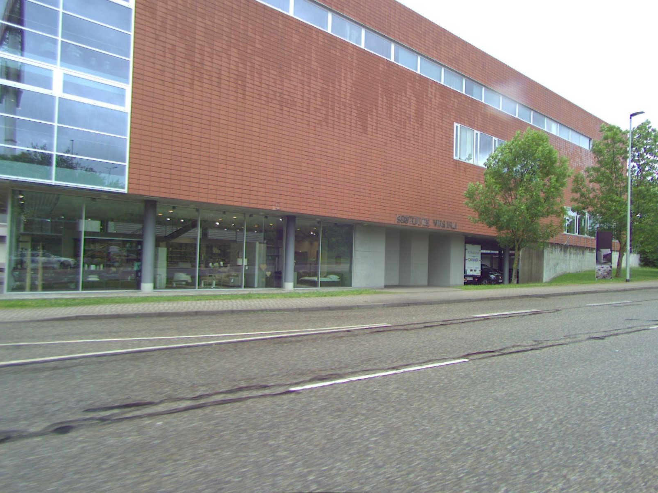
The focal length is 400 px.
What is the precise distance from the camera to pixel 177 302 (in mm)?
12502

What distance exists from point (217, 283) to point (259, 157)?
8094 mm

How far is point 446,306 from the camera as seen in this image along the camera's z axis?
12732 millimetres

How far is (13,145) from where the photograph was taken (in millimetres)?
14165

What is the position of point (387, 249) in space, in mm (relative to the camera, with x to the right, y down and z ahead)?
(4022, 208, 27852)

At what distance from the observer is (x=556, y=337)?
776cm

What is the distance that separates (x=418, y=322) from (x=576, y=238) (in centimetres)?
4007

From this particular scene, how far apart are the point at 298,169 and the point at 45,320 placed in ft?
46.0

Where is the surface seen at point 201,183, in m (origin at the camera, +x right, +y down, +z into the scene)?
(-5.76, -2.72, 18.26)

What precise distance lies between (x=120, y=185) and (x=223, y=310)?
890 cm

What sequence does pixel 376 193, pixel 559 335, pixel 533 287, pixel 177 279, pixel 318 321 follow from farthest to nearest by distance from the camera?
pixel 376 193 > pixel 177 279 > pixel 533 287 > pixel 318 321 > pixel 559 335

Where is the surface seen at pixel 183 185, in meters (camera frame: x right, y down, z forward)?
(-6.40, -2.60, 17.79)

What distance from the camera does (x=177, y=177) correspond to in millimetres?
17673

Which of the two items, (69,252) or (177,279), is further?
(69,252)

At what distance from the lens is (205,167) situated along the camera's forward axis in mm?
18346

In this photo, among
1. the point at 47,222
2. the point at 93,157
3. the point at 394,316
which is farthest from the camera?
the point at 47,222

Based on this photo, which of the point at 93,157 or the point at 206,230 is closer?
the point at 93,157

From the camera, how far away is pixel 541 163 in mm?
22852

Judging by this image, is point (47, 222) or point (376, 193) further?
point (47, 222)

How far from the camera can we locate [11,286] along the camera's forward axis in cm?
1578

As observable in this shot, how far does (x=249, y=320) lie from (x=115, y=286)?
11383 mm

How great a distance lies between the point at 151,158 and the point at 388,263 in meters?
21.1

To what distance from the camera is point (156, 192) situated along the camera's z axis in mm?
17091
